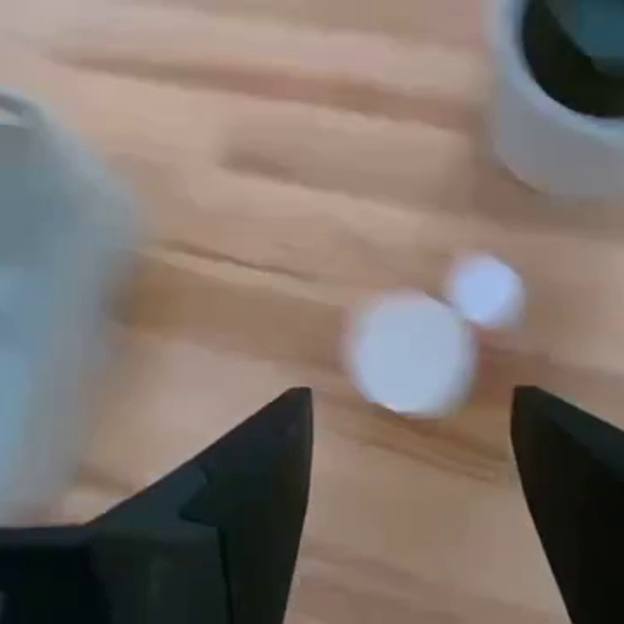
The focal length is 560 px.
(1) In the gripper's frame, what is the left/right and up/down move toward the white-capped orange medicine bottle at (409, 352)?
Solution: Move 0.01 m to the right and 0.03 m down.
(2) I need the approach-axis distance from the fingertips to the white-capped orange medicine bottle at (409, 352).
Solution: About 0.10 m along the axis.
